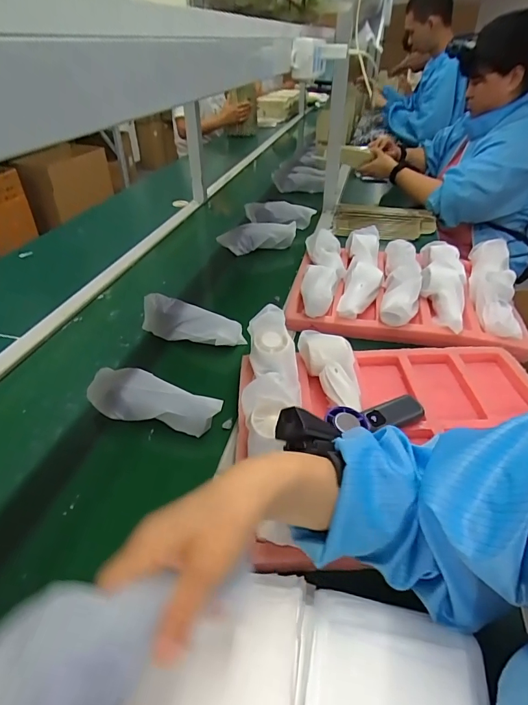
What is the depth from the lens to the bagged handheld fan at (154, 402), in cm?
57.7
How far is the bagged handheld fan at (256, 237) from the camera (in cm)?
105.1
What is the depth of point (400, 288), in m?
0.798
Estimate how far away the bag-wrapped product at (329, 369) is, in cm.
61.2
